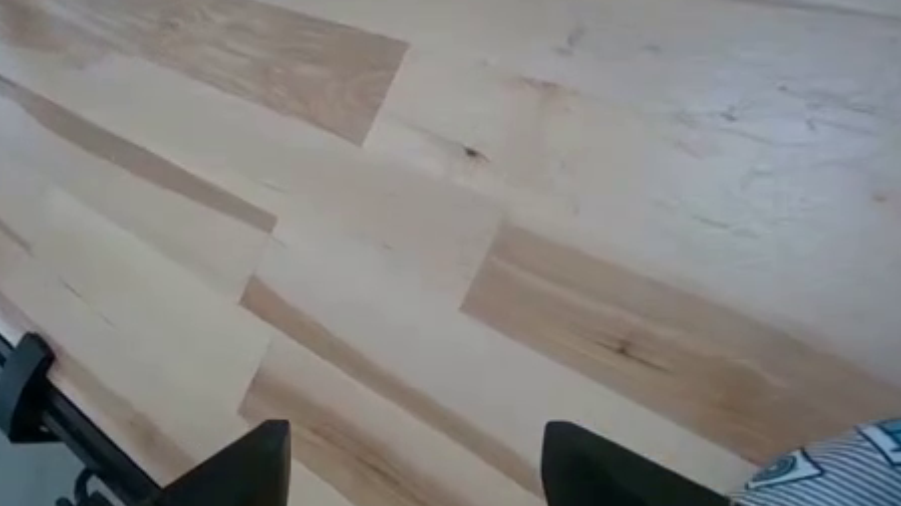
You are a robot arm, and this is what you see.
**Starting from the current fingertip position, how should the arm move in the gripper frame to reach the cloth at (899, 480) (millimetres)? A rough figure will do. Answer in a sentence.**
Relative to the gripper's fingertips, the cloth at (899, 480) is positioned 113 mm right, 27 mm down and 30 mm forward.

